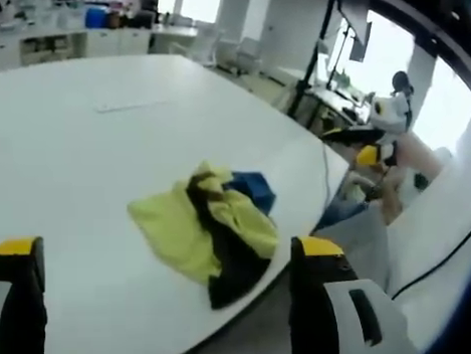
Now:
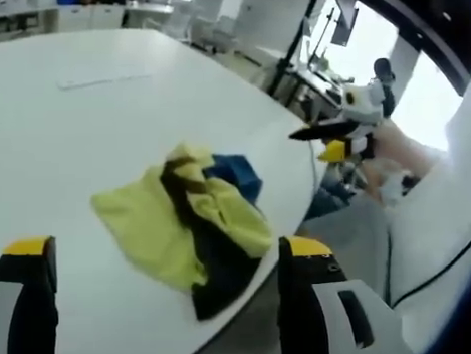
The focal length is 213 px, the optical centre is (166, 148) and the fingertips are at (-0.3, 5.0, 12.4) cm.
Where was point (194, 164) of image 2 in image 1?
[214, 178]
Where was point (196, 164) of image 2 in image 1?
[216, 178]
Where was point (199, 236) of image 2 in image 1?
[217, 238]
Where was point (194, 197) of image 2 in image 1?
[213, 205]
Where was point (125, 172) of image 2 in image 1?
[153, 184]
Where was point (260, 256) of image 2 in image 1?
[269, 257]
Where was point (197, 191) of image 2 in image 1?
[216, 200]
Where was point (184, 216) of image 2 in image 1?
[205, 221]
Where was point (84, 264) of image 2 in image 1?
[114, 260]
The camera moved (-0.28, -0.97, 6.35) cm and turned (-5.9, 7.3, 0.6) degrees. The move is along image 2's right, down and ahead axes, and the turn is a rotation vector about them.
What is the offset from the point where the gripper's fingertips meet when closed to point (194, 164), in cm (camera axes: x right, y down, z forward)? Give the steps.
Match in image 1: (214, 178)
Lens distortion: small
With the camera's turn undone = (214, 178) rotated by (5.9, -7.3, -0.6) degrees = (186, 155)
Disparity in y = 155 - 164 = -9 px, too small to triangulate
Depth: about 30.3 cm
Right of the camera = (x - centre x) * depth / focal length = (194 - 166) * 30.3 / 213 = 4.0 cm
Down from the camera = (y - centre y) * depth / focal length = (164 - 148) * 30.3 / 213 = 2.3 cm
From the fingertips = (right, down, depth) - fingertips = (4.0, 2.3, 30.3) - (-0.3, 5.0, 12.4) = (4.3, -2.7, 17.9) cm
Would the fingertips close on that exact spot? no
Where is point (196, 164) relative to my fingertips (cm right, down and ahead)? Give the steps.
Match in image 1: (216, 178)
Lens distortion: small
With the camera's turn undone = (216, 178) rotated by (5.9, -7.3, -0.6) degrees = (188, 155)
Disparity in y = 155 - 164 = -9 px, too small to triangulate
Depth: about 30.5 cm
Right of the camera = (x - centre x) * depth / focal length = (196 - 166) * 30.5 / 213 = 4.3 cm
Down from the camera = (y - centre y) * depth / focal length = (164 - 148) * 30.5 / 213 = 2.3 cm
From the fingertips = (right, down, depth) - fingertips = (4.3, 2.3, 30.5) - (-0.3, 5.0, 12.4) = (4.6, -2.7, 18.1) cm
Would the fingertips close on that exact spot? no
